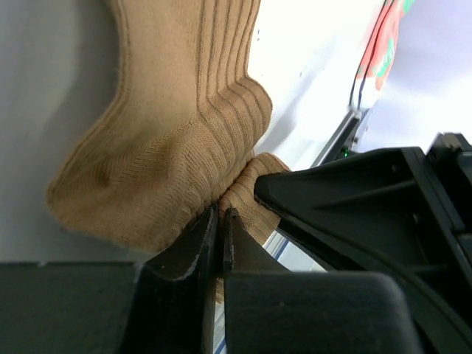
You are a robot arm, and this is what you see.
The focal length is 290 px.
The left-right offset of the tan sock with respect to the end effector is 0.5 inches left.
